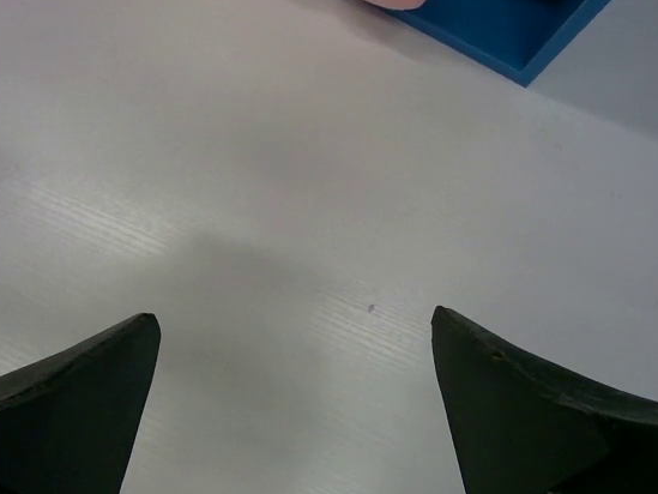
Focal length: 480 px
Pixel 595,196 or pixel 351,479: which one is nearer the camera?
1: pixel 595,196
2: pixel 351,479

2

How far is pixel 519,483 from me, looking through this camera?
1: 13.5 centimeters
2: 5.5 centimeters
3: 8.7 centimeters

3

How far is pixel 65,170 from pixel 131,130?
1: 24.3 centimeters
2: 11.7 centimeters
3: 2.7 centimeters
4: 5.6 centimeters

4

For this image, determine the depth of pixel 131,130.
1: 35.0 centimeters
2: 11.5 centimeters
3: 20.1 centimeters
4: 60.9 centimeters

1

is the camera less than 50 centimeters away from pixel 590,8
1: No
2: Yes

2

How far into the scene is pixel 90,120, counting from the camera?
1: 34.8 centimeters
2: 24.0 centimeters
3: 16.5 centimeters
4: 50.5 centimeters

1

